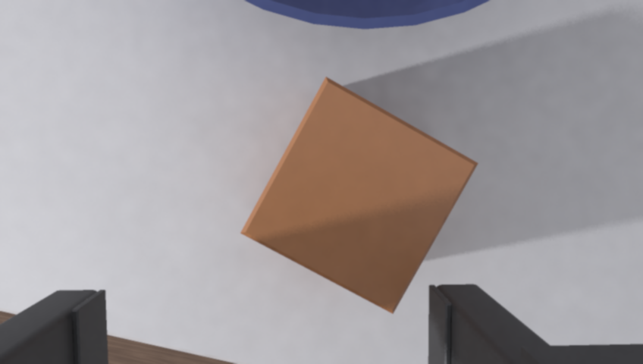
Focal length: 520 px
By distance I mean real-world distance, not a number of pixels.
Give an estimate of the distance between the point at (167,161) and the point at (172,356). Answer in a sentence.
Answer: The distance from the point at (167,161) to the point at (172,356) is 30 in.
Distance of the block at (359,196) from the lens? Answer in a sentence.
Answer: The camera is separated from the block at (359,196) by 6 in.
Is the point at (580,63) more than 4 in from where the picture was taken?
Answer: Yes
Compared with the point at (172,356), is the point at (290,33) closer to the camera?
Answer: Yes
